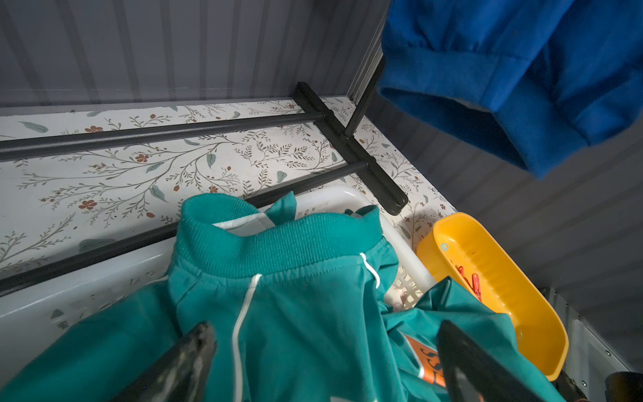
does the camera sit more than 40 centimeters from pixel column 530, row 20 No
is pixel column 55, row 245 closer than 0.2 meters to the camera No
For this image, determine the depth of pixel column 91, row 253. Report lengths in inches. ~8.7 inches
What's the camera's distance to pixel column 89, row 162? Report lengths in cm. ~30.5 centimeters
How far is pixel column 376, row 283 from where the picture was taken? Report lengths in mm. ~187 millimeters
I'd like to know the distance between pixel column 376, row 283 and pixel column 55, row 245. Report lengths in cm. ~33.0 centimeters
